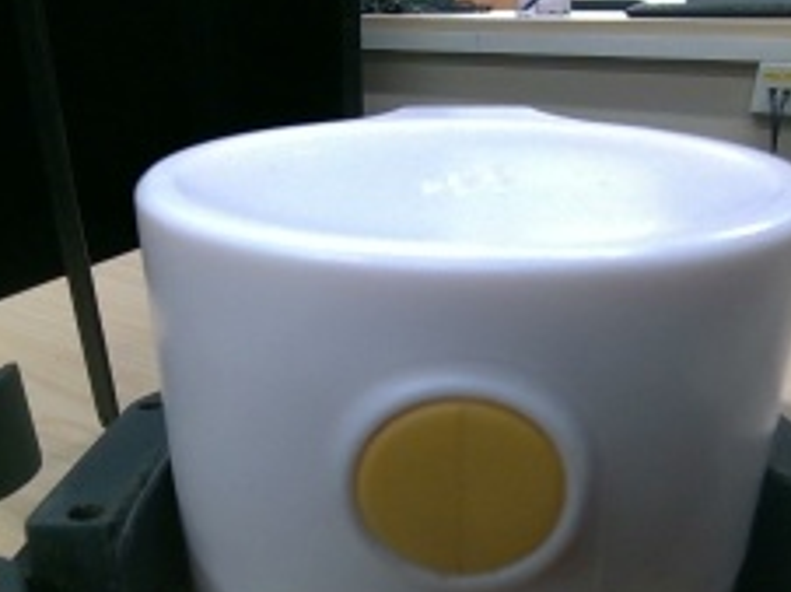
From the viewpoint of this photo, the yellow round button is six centimetres away.
